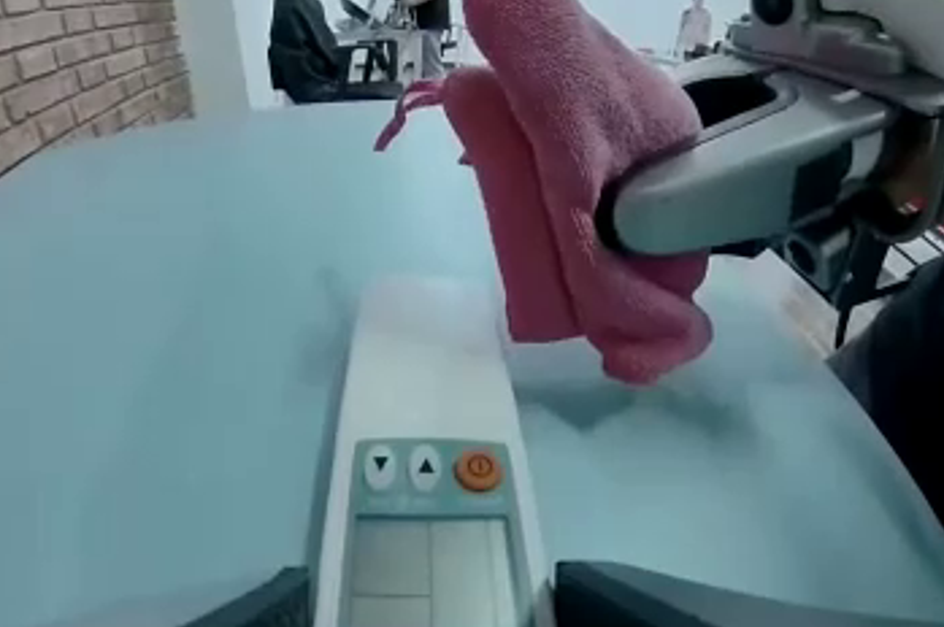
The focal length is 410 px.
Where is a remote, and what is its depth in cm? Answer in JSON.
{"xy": [428, 498], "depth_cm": 9.5}
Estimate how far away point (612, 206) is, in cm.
10.0
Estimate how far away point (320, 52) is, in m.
1.85
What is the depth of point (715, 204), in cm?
9.0
